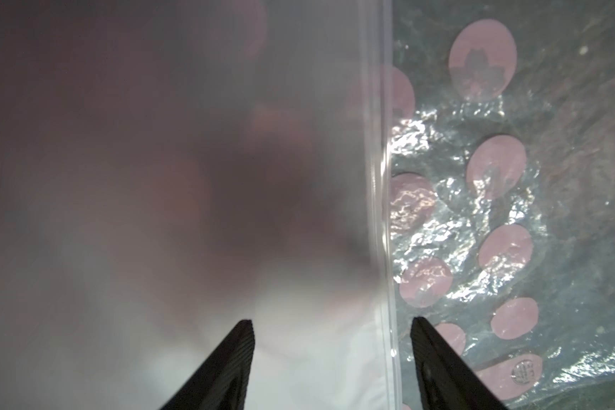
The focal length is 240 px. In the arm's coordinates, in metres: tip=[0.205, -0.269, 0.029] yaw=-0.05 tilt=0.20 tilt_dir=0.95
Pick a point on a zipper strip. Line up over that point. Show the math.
Zipper strip: pixel (380, 204)
Where the gripper would land: (328, 298)
Gap right in the image ≈ 0.022 m
Gap up in the image ≈ 0.043 m
Image right, in the arm's axes = (cos(yaw), sin(yaw)) = (cos(-0.05), sin(-0.05)) = (0.999, -0.050)
Image up, in the arm's axes = (-sin(yaw), cos(yaw)) = (0.050, 0.999)
Move = gap right * image right + gap up * image up = 0.022 * (0.999, -0.050) + 0.043 * (0.050, 0.999) = (0.024, 0.042) m
New position = tip + move = (0.205, -0.269) + (0.024, 0.042) = (0.229, -0.227) m
Distance to move = sqrt(0.024^2 + 0.042^2) = 0.048 m
Lined up before the move (within 0.02 m)? 0.048 >= 0.02, so no
